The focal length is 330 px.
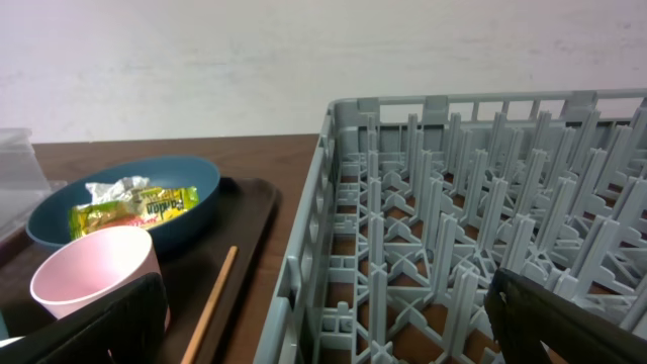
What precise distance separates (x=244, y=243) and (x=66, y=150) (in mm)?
515

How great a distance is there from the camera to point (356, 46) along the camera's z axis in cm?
54.3

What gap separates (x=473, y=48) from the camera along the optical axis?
0.529 metres

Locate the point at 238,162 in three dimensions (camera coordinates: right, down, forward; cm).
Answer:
(-13.7, -3.0, 54.7)

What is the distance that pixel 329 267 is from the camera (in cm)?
30.8

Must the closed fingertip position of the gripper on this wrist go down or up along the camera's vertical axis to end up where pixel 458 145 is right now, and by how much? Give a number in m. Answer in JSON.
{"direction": "up", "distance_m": 0.084}

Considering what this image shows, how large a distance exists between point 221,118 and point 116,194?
0.955 feet

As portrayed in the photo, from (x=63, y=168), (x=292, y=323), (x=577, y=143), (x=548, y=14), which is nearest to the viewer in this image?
(x=292, y=323)

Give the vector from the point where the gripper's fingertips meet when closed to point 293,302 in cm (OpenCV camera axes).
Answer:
(-1.6, 4.0, 10.4)

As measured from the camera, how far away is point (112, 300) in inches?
3.06

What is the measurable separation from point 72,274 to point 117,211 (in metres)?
0.127

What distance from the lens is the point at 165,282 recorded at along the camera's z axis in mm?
326

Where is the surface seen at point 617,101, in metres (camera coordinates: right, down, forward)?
(0.451, -0.119, 0.494)

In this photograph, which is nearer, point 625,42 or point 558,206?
point 558,206

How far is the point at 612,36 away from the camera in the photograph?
0.504 meters

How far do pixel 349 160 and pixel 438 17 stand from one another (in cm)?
26.7

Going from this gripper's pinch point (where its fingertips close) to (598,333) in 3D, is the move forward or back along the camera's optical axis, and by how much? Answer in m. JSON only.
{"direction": "back", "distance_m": 0.035}

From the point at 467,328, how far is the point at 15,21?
0.816m

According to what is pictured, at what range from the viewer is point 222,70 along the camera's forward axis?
58.2cm

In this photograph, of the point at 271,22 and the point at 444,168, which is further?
the point at 271,22

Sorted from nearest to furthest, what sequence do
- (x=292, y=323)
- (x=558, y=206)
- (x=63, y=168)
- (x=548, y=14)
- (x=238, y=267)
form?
(x=292, y=323), (x=558, y=206), (x=238, y=267), (x=548, y=14), (x=63, y=168)

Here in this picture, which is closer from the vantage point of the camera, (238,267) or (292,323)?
(292,323)

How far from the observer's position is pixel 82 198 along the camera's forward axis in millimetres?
413

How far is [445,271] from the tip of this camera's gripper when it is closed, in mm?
197

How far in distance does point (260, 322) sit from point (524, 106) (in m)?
0.466

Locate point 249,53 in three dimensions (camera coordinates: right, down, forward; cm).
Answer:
(-12.2, -21.9, 56.3)

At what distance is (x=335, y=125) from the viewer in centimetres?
45.3
